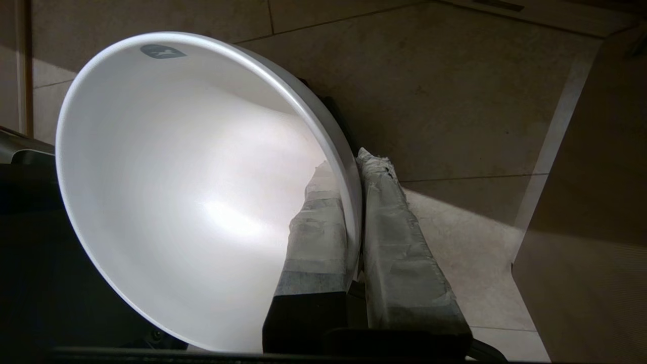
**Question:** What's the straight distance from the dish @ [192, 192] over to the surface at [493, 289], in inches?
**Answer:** 27

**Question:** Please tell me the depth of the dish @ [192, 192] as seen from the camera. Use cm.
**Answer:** 16

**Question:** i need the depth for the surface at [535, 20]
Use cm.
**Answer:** 50

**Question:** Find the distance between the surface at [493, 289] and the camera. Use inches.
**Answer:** 26

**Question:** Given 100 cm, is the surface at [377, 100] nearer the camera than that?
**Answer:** yes

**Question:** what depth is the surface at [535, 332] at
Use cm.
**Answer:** 66

